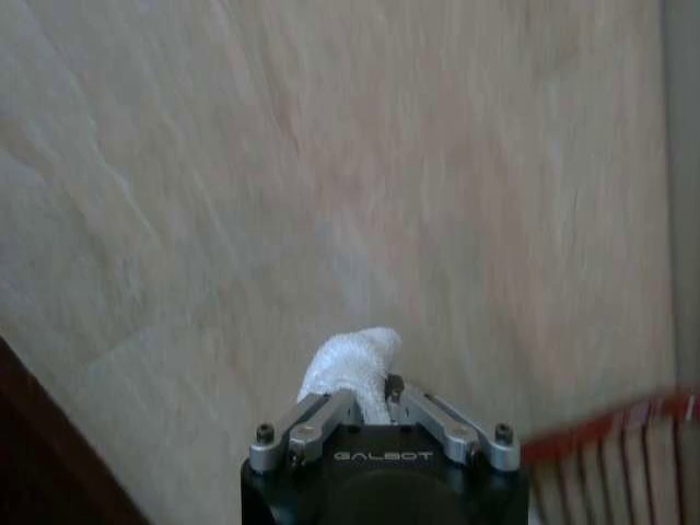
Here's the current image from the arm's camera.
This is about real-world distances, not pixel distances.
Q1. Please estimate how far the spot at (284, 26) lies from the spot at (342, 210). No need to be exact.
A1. About 4 inches, straight-line.

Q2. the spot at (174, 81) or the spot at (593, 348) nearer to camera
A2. The spot at (174, 81) is in front.

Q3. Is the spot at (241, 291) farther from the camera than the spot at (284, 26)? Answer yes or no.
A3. Yes

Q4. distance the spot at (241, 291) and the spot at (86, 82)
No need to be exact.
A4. I get 6 inches.

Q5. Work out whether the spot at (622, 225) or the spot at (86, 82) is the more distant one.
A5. Looks like the spot at (622, 225).

